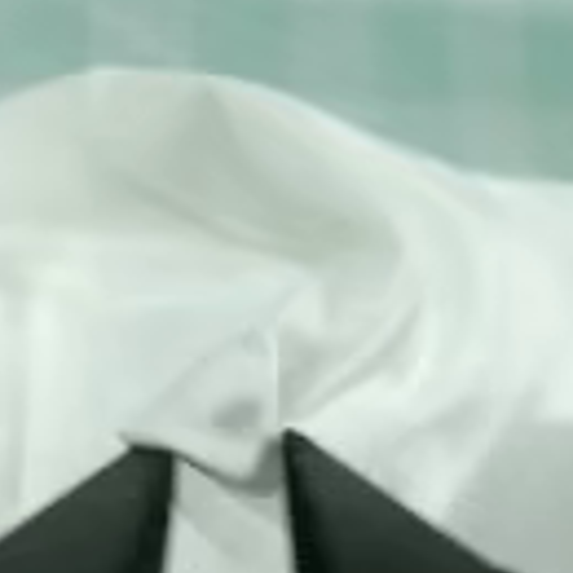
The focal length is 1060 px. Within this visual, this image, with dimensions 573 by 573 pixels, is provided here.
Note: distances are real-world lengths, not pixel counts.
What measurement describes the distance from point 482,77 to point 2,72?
18.7 centimetres

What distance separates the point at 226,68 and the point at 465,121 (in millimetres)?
100

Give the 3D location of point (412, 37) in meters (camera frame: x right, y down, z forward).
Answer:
(0.047, -0.093, 0.399)

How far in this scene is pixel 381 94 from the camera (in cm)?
38.8

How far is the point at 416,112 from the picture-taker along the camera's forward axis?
0.394m

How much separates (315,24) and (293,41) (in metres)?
0.014

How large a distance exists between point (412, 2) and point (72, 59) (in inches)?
5.57

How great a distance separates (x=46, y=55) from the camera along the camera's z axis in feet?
1.069

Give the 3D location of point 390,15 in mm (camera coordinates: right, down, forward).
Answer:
(38, -100, 395)

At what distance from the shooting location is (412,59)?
397 mm

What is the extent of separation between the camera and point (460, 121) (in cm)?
40.3

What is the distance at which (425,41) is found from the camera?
0.401 meters

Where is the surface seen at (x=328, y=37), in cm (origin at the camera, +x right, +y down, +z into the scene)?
(1.5, -8.9, 38.0)

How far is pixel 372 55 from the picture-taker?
389mm

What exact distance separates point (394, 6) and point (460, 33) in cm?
2.9

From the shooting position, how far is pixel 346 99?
0.380 m

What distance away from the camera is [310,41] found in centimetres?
37.6
